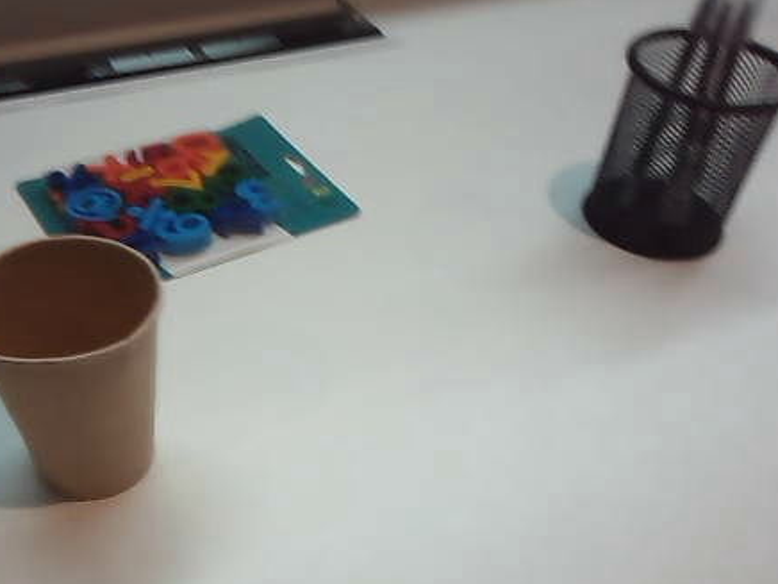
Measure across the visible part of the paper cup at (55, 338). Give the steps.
Physical span ≈ 10.5 cm
Edge pixels: (49, 487), (60, 239)
Span in pixels = √((60 − 49)² + (487 − 239)²) = 248 px
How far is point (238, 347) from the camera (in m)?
0.419
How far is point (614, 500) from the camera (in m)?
0.358
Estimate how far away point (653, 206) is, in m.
0.462
